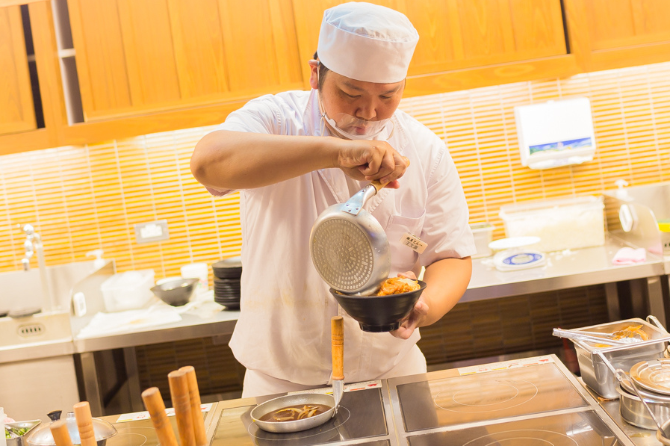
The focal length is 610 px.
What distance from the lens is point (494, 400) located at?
1250 millimetres

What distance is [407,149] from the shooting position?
5.05 ft

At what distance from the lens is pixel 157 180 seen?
310 cm

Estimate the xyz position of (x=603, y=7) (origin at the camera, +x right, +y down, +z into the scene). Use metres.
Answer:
(1.19, -0.96, 2.71)

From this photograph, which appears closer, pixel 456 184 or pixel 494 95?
pixel 456 184

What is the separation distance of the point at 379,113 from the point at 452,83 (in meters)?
1.47

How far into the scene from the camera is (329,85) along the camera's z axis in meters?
1.33

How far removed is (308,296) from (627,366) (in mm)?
714

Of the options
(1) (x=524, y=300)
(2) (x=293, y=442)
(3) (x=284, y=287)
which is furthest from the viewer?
(1) (x=524, y=300)

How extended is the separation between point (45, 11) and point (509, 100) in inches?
87.1

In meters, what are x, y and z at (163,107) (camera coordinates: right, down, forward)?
(-0.76, -0.51, 2.72)

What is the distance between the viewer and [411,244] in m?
1.33

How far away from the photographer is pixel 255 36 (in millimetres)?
2675

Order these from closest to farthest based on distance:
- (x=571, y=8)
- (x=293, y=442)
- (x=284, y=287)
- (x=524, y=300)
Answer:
(x=293, y=442), (x=284, y=287), (x=571, y=8), (x=524, y=300)

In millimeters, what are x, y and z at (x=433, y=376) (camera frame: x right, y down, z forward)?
(228, 356, 1418)

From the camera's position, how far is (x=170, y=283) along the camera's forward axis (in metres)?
2.87

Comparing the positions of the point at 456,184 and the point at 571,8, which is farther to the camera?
the point at 571,8

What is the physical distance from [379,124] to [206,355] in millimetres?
2158

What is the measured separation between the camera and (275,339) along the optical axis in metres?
1.52

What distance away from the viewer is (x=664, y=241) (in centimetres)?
255

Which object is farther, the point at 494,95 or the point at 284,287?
the point at 494,95

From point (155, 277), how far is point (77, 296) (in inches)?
25.8

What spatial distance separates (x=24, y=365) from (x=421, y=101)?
7.04 ft
